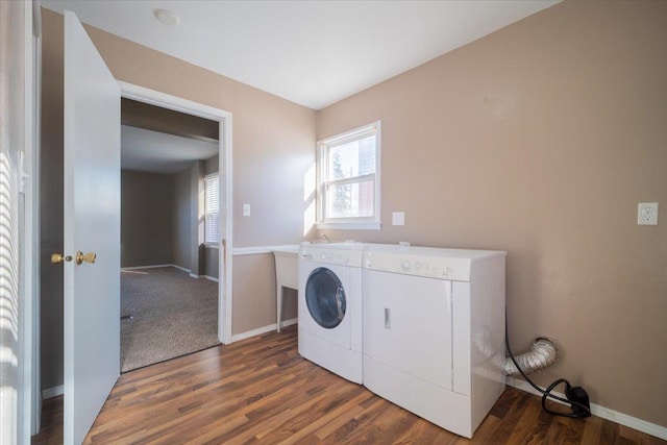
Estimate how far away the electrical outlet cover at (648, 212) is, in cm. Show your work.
Edge pixels: (647, 202), (647, 225)
True span ≈ 12.0 cm
Span in pixels = 225 - 202 = 23 px
Focal length ≈ 280 px
Depth = focal length × true span / span in pixels = 280 × 12.0 / 23 = 146.1 cm
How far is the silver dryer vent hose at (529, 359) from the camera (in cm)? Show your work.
Edge pixels: (506, 375), (554, 344)
True span ≈ 34.7 cm
Span in pixels = √((554 - 506)² + (375 - 344)²) = 57 px
Depth = focal length × true span / span in pixels = 280 × 34.7 / 57 = 170.5 cm
